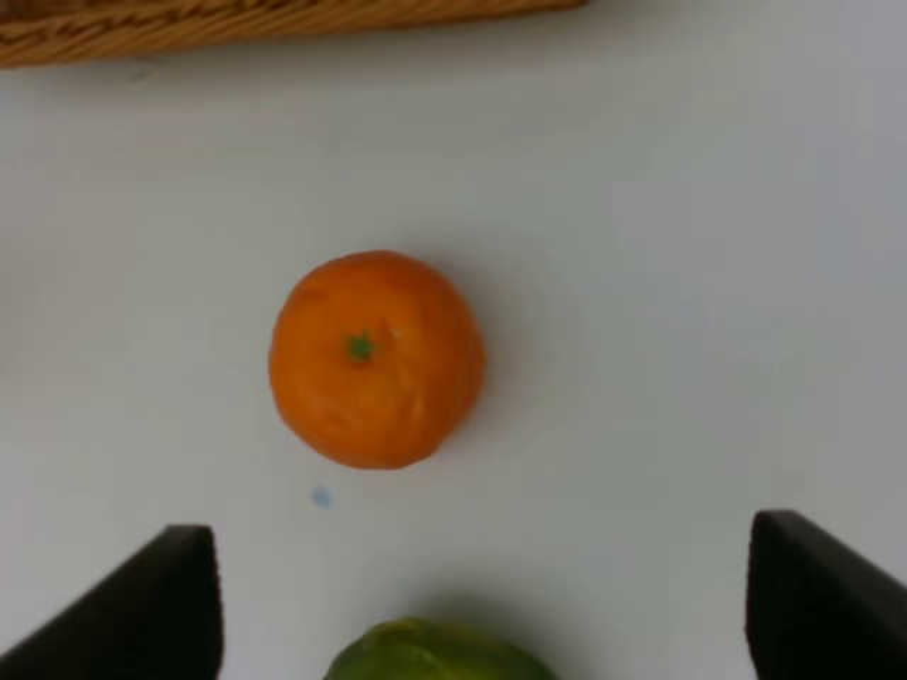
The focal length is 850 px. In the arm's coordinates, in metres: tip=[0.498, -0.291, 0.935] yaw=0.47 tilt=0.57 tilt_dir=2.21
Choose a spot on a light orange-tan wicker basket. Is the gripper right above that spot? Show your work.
Light orange-tan wicker basket: pixel (213, 26)
Where the gripper would land: (523, 516)
Gap right in the picture ≈ -0.113 m
Gap up in the picture ≈ 0.185 m
Picture right, in the arm's axes = (cos(yaw), sin(yaw)) = (cos(0.47), sin(0.47)) = (0.892, 0.453)
Picture up, in the arm's axes = (-sin(yaw), cos(yaw)) = (-0.453, 0.892)
Move = gap right × picture right + gap up × picture up = -0.113 × (0.892, 0.453) + 0.185 × (-0.453, 0.892) = (-0.185, 0.114) m
New position = tip + move = (0.498, -0.291) + (-0.185, 0.114) = (0.313, -0.177) m
Length of the move = √((-0.185)² + 0.114²) = 0.217 m
Lined up (within 0.02 m)? 0.217 ≥ 0.02, so no
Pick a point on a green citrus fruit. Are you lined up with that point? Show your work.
Green citrus fruit: pixel (434, 650)
Where the gripper would land: (523, 516)
Gap right in the picture ≈ -0.028 m
Gap up in the picture ≈ -0.040 m
Picture right, in the arm's axes = (cos(yaw), sin(yaw)) = (cos(0.47), sin(0.47)) = (0.892, 0.453)
Picture up, in the arm's axes = (-sin(yaw), cos(yaw)) = (-0.453, 0.892)
Move = gap right × picture right + gap up × picture up = -0.028 × (0.892, 0.453) + (-0.040) × (-0.453, 0.892) = (-0.007, -0.048) m
New position = tip + move = (0.498, -0.291) + (-0.007, -0.048) = (0.491, -0.339) m
Length of the move = √((-0.007)² + (-0.048)²) = 0.049 m
Lined up (within 0.02 m)? 0.049 ≥ 0.02, so no
